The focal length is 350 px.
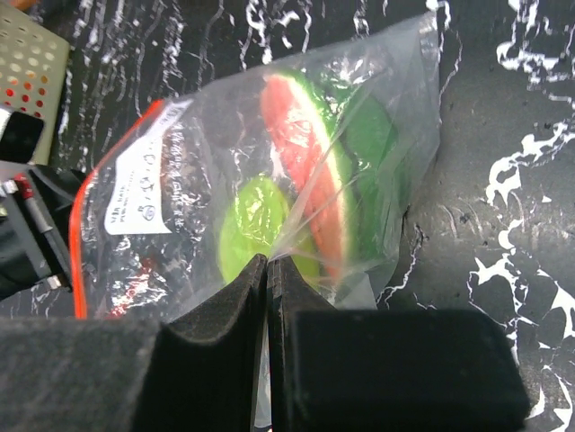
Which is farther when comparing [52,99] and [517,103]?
[52,99]

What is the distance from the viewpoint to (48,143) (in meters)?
0.436

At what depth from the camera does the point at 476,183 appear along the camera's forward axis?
7.91 inches

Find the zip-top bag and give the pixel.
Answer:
[171, 270]

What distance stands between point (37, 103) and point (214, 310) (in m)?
0.462

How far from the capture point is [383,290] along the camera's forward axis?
0.220 m

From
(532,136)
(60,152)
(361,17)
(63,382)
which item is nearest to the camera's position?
(63,382)

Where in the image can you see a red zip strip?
(75, 244)

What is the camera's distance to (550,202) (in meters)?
0.183

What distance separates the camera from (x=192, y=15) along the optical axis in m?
0.338

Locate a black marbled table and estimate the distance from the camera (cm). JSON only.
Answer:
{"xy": [503, 225], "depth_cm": 19.2}

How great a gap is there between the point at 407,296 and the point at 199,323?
16.5cm

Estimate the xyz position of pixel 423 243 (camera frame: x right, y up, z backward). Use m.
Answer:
(0.081, -0.014, -0.212)

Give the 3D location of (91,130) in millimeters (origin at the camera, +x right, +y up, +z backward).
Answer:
(-226, 102, -403)

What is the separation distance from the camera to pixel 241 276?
4.67 inches

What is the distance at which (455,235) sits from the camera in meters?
0.203

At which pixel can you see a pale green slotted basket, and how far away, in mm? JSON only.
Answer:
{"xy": [31, 72], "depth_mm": 409}

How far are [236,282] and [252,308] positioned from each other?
1.1 cm

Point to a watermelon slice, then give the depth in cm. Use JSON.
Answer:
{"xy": [301, 163], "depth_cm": 16.8}

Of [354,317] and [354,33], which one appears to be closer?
[354,317]

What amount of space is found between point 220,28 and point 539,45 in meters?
0.248

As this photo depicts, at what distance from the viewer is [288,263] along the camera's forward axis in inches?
5.23

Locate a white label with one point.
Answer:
(143, 193)
